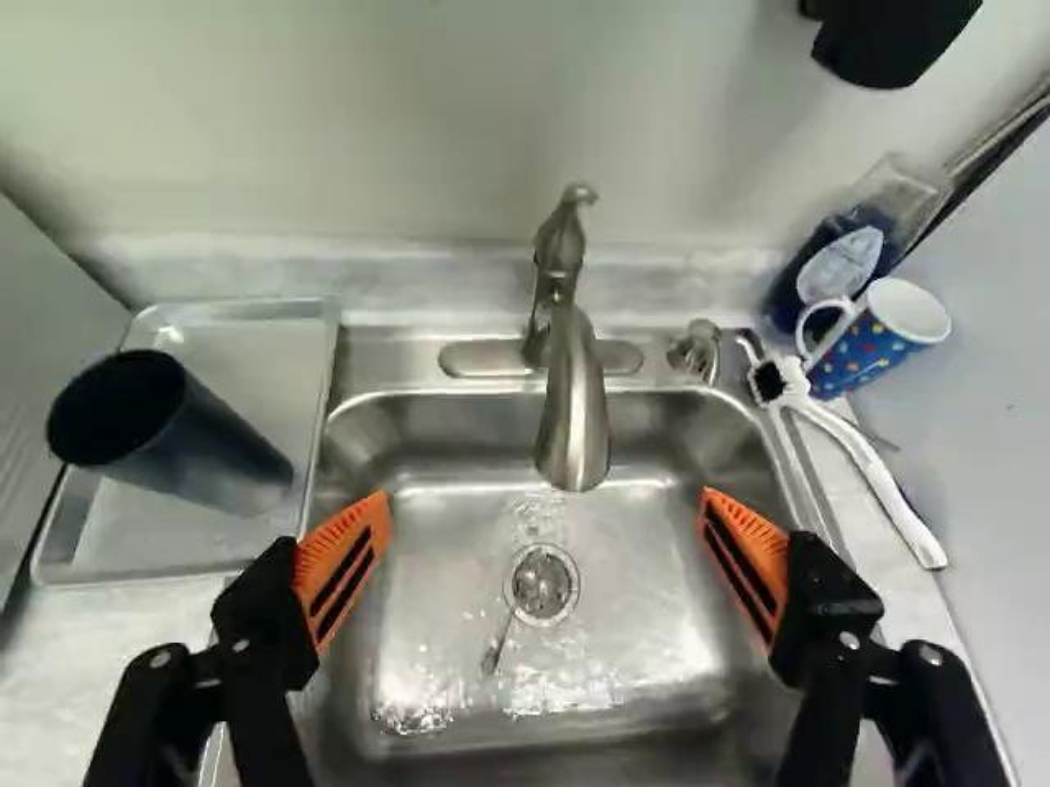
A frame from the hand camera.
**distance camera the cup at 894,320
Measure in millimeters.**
407 mm.

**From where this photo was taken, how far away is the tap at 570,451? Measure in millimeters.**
245 mm.

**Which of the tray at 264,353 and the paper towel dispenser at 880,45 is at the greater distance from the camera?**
The tray.

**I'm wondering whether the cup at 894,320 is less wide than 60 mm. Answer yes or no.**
No.

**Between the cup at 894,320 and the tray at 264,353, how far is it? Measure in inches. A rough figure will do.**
28 in.

